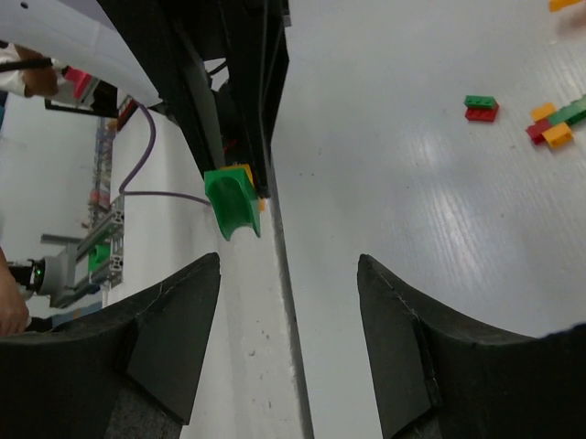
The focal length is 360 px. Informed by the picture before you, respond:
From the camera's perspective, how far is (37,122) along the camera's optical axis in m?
2.24

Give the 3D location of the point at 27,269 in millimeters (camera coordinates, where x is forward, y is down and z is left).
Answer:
(955, 139, 732)

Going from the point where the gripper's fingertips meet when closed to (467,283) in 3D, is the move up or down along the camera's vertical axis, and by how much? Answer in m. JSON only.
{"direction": "down", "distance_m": 0.038}

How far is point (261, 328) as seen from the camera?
1.538 ft

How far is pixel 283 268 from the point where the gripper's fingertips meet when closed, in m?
0.32

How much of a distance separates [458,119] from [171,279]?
321 millimetres

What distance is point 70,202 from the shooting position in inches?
84.35

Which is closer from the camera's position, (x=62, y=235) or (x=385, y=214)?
(x=385, y=214)

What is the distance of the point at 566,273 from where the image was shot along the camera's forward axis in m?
0.26

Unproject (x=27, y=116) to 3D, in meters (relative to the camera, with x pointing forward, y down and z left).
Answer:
(2.218, -0.631, 1.705)

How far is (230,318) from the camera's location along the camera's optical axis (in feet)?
1.75

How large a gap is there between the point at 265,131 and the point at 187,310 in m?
0.10

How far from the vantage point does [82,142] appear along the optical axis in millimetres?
2340

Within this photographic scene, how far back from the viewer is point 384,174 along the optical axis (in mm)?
389

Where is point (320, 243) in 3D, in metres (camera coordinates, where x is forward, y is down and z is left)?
(0.433, 0.031, -0.025)

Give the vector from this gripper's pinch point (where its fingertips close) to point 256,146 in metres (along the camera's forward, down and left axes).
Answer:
(0.004, -0.049, 0.013)

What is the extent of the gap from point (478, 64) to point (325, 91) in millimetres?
194

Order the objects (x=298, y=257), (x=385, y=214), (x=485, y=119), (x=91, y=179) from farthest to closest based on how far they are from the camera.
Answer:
1. (x=91, y=179)
2. (x=298, y=257)
3. (x=385, y=214)
4. (x=485, y=119)

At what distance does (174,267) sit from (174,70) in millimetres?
593

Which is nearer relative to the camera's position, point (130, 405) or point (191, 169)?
point (130, 405)

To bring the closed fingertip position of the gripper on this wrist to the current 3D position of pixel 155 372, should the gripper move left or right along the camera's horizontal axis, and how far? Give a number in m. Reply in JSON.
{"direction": "left", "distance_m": 0.029}

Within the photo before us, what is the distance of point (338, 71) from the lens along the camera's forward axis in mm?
466

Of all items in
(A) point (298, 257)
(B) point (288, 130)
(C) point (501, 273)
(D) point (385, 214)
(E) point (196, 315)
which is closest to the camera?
(E) point (196, 315)

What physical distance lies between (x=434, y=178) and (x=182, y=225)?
0.49 meters

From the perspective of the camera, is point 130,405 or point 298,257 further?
point 298,257

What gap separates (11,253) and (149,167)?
1.57m

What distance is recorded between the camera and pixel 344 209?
1.371ft
